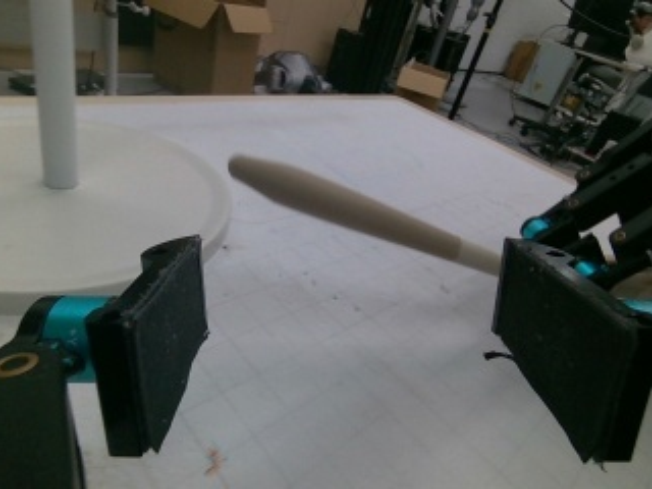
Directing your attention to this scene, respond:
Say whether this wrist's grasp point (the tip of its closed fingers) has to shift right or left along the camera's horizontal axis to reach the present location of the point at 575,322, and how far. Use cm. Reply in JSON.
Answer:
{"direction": "right", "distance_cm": 3.9}

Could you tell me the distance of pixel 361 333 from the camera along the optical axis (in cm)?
24.3

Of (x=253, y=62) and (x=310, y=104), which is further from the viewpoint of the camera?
(x=253, y=62)

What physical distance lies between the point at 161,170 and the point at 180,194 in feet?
0.111

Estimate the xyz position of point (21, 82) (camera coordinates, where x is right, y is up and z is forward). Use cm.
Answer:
(-138.7, 73.8, 194.0)

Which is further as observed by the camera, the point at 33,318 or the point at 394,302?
the point at 394,302

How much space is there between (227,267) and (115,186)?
0.097 m

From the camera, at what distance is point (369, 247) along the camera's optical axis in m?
0.319

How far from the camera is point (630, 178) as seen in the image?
24.1cm

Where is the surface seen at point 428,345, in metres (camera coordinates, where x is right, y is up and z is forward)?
(0.057, -0.056, 0.249)

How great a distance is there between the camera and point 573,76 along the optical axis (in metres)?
3.590

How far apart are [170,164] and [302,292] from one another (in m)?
0.150

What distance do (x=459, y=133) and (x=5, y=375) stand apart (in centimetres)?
65.8

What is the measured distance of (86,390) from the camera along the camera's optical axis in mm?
174

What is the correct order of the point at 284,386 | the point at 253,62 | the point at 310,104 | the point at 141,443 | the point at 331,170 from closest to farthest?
the point at 141,443 → the point at 284,386 → the point at 331,170 → the point at 310,104 → the point at 253,62

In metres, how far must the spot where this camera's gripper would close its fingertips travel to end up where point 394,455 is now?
0.112

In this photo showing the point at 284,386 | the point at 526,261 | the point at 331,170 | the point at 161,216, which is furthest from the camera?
the point at 331,170

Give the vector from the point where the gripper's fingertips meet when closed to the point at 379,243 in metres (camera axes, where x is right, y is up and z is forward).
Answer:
(0.035, 0.008, 0.215)

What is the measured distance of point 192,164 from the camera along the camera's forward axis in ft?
1.095

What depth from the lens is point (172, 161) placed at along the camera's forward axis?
1.083 ft

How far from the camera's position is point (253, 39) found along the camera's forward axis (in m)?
2.206

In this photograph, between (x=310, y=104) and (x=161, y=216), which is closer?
(x=161, y=216)

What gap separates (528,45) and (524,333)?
209.54 inches

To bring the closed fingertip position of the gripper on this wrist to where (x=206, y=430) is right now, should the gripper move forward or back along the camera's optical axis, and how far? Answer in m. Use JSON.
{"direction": "forward", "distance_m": 0.060}

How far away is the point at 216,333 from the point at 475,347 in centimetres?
14.7

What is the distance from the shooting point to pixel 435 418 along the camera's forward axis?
209 mm

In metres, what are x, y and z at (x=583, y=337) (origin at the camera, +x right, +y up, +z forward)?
(0.044, -0.016, 0.077)
